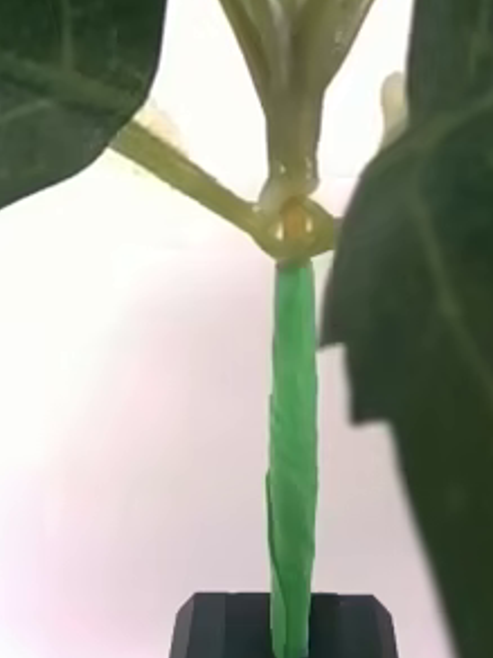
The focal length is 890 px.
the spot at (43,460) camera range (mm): 256
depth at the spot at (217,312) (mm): 264
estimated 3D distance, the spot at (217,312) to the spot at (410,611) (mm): 106
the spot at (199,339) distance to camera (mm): 264
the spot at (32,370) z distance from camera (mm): 255
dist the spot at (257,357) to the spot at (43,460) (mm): 66
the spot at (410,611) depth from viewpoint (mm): 277
